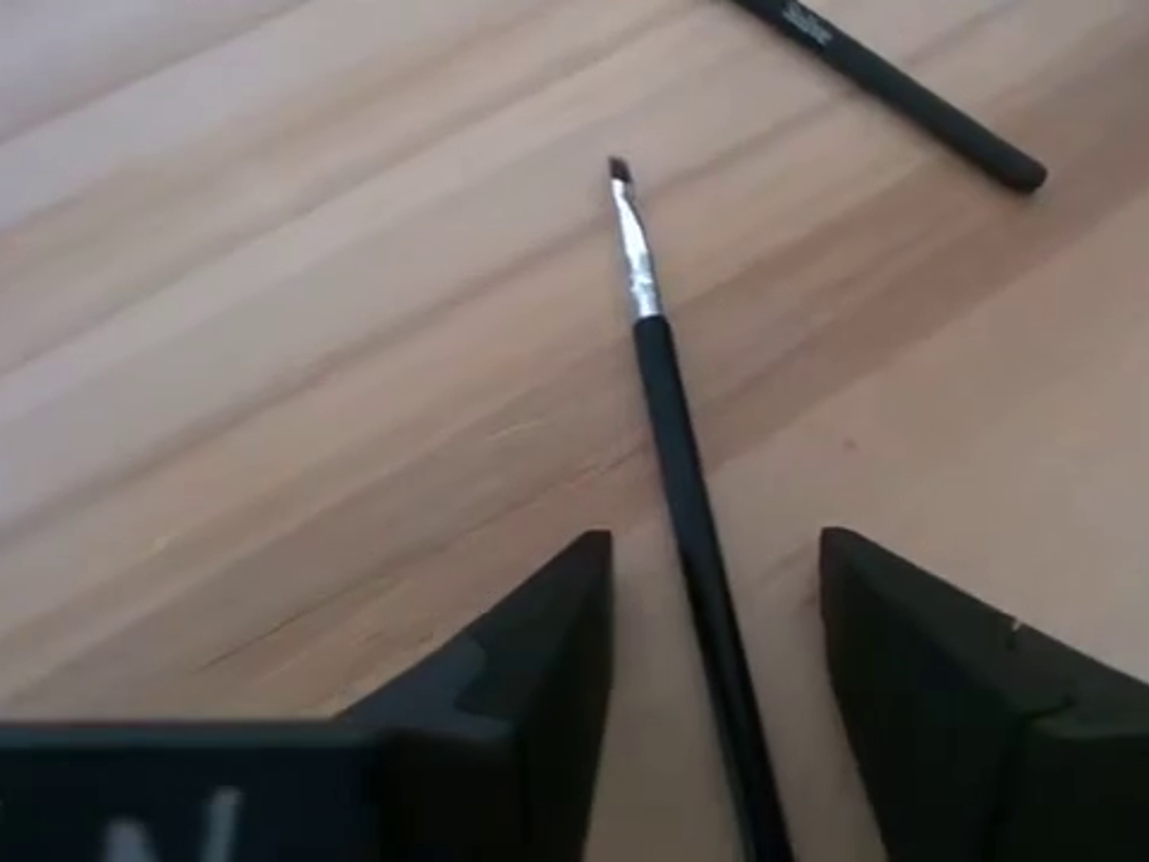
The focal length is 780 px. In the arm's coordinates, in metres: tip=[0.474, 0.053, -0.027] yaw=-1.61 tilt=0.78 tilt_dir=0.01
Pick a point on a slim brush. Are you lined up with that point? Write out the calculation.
Slim brush: at (669, 432)
Going straight down, the gripper lands at: (722, 573)
Error right in the image: about -0.006 m
Error up in the image: about 0.009 m
Image right, in the arm's axes = (cos(yaw), sin(yaw)) = (cos(-1.61), sin(-1.61)) = (-0.039, -0.999)
Image up, in the arm's axes = (-sin(yaw), cos(yaw)) = (0.999, -0.039)
Move = error right * image right + error up * image up = -0.006 * (-0.039, -0.999) + 0.009 * (0.999, -0.039) = (0.009, 0.006) m
New position = tip + move = (0.474, 0.053) + (0.009, 0.006) = (0.483, 0.059) m
Length of the move = sqrt(0.009^2 + 0.006^2) = 0.011 m
Lined up (within 0.02 m)? 0.011 < 0.02, so yes
